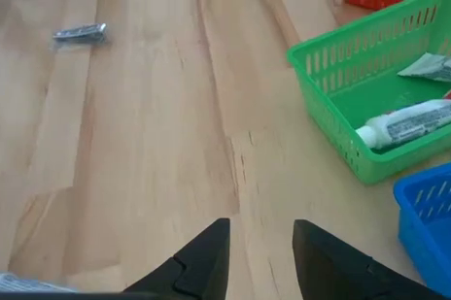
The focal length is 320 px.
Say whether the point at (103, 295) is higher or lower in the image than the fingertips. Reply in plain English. The point at (103, 295) is lower in the image.
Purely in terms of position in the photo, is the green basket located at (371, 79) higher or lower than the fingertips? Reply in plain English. The green basket located at (371, 79) is higher in the photo.
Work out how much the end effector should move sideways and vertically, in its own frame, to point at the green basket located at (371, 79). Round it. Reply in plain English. Shift 11 cm right and 4 cm up.
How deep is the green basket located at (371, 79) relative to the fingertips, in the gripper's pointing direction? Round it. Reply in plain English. 19 cm or so.
